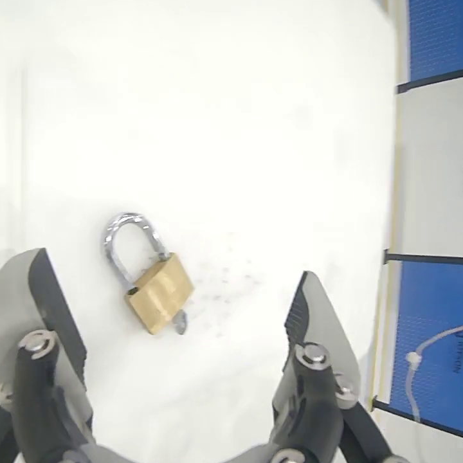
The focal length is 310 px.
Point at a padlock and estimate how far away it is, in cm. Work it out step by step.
Location: (158, 295)
Edges: (124, 287), (179, 259)
Span in pixels = sqrt((179 - 124)^2 + (287 - 259)^2) = 62 px
Physical span: about 4.0 cm
Distance = focal length * physical span / span in pixels = 310 * 4.0 / 62 = 20.0 cm
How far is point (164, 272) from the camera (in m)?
0.197
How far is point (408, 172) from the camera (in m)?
2.703
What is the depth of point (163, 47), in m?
0.186
